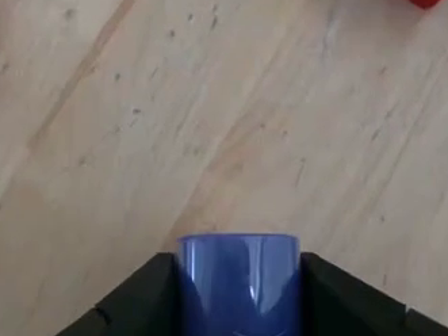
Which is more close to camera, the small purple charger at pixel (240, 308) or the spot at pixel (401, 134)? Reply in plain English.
Of the small purple charger at pixel (240, 308) and the spot at pixel (401, 134), the camera is closer to the small purple charger at pixel (240, 308).
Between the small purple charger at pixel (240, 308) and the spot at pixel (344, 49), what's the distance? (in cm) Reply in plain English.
The 3D distance between the small purple charger at pixel (240, 308) and the spot at pixel (344, 49) comes to 9.2 cm.
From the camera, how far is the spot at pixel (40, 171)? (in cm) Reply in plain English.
The camera sees the spot at pixel (40, 171) at a depth of 12.2 cm.
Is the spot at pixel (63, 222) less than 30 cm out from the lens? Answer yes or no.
yes
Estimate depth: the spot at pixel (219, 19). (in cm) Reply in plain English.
The image puts the spot at pixel (219, 19) at a depth of 14.1 cm.
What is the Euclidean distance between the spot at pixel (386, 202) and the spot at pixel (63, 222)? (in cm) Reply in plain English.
Measured point to point, the spot at pixel (386, 202) and the spot at pixel (63, 222) are 9.3 cm apart.
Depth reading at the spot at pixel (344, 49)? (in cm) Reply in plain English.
In camera coordinates, the spot at pixel (344, 49) has a depth of 14.1 cm.
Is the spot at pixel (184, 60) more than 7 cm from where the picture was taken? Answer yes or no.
yes
